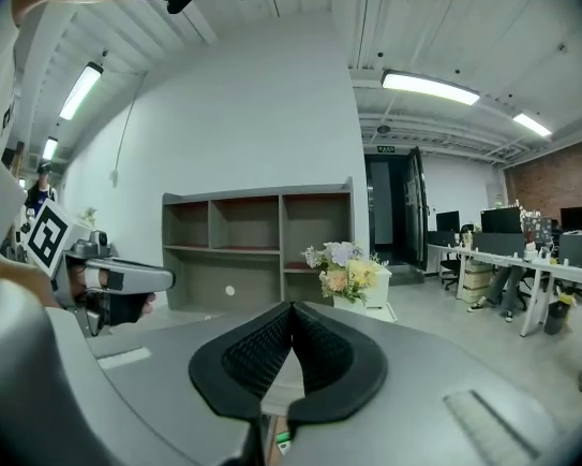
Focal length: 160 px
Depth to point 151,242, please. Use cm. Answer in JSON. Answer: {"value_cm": 85.3}
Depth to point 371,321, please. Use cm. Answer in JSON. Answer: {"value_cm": 7.1}
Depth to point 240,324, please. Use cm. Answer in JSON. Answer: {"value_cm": 7.4}
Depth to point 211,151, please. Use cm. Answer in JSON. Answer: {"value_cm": 75.4}
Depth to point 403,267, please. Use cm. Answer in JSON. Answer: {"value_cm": 298.2}
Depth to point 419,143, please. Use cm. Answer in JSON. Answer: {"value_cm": 254.8}
